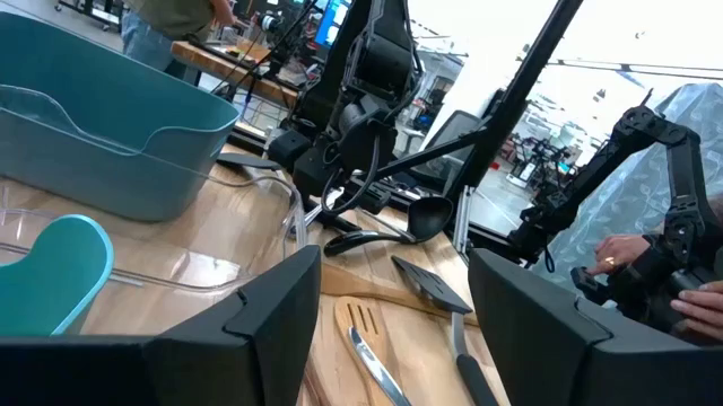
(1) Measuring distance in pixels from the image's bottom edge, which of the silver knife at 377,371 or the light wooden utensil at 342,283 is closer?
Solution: the silver knife
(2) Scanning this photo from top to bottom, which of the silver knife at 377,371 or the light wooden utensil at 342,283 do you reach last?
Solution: the silver knife
